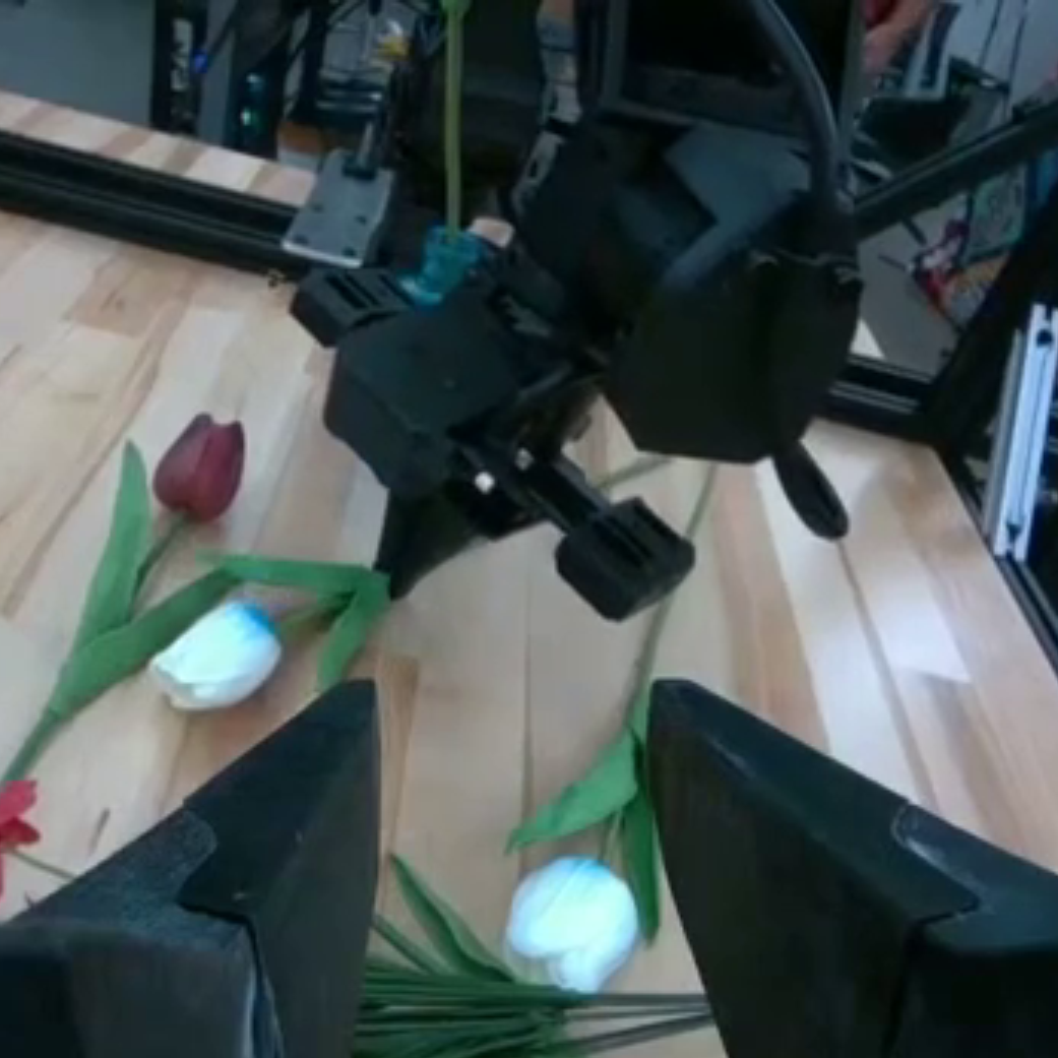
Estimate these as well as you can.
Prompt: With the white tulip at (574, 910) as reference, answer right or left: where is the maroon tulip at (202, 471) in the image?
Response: left

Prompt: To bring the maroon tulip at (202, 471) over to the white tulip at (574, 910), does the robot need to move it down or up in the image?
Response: down

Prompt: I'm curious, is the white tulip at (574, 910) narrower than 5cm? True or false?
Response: true

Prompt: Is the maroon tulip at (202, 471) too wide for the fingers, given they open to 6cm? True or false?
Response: false

